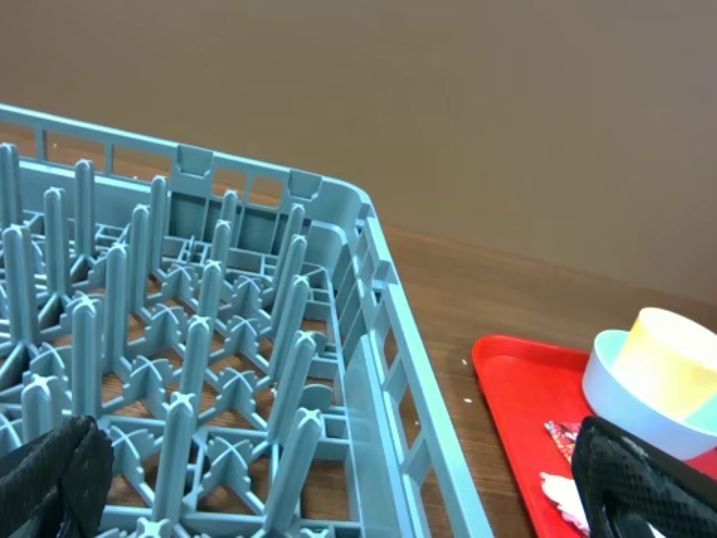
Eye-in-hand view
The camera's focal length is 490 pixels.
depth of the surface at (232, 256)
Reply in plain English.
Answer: The distance from the camera to the surface at (232, 256) is 43.3 cm.
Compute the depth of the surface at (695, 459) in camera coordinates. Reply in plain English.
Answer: The surface at (695, 459) appears at a camera distance of 39.9 cm.
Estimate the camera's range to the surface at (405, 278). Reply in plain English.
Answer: In camera coordinates, the surface at (405, 278) has a depth of 52.5 cm.
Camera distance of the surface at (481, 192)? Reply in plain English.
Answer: The z-distance from the camera to the surface at (481, 192) is 61.7 cm.
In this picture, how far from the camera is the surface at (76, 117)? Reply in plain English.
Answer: The surface at (76, 117) sits 55.5 cm from the camera.
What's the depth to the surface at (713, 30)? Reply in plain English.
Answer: From the lens, the surface at (713, 30) is about 52.1 cm away.
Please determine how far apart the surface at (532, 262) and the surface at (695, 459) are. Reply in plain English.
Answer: The vector from the surface at (532, 262) to the surface at (695, 459) has a length of 31.6 cm.
